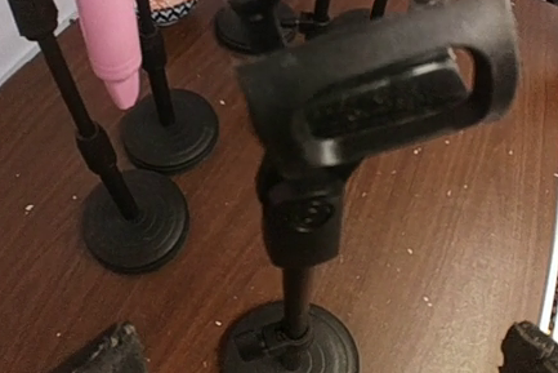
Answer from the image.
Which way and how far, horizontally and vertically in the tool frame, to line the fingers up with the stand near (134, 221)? Left 17.6 centimeters and down 14.7 centimeters.
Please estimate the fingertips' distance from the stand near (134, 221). 33.3 centimeters.
